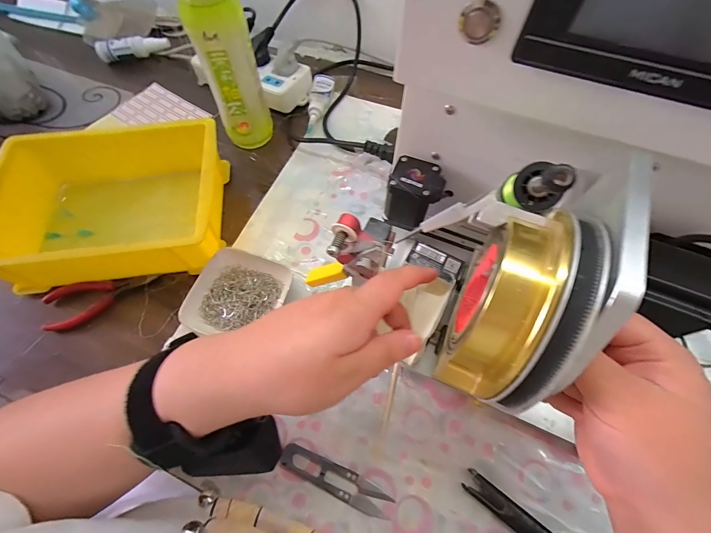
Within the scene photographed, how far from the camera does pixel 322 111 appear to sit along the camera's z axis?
47.8 cm

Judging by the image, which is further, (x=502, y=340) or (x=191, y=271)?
(x=191, y=271)

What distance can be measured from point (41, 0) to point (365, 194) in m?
0.81

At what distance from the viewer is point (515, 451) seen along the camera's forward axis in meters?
0.30

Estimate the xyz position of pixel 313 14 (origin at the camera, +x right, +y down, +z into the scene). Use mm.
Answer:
(-67, -397, 499)

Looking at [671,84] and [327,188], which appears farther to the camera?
[327,188]

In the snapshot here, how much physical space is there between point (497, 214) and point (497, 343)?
3.04 inches

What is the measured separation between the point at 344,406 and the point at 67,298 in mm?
335

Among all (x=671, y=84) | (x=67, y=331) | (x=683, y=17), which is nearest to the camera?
(x=671, y=84)

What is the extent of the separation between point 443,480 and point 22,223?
1.734ft

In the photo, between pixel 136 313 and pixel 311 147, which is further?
pixel 311 147

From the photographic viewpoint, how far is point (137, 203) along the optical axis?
486mm

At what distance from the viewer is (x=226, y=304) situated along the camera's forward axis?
0.34m

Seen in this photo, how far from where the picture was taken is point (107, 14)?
55.4 cm

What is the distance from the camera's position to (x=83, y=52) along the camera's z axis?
835 millimetres

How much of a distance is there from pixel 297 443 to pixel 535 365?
0.23 meters

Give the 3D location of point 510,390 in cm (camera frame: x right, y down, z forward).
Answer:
(7.5, 6.0, 15.9)

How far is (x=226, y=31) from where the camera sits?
33.3cm

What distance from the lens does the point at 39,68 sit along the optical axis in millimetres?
554

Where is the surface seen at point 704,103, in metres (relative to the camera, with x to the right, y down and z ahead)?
(0.171, -0.081, 0.161)

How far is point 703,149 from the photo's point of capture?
185 millimetres

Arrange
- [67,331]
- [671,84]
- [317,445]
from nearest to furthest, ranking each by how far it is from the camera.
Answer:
1. [671,84]
2. [317,445]
3. [67,331]

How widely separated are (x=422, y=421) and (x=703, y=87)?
0.29 meters
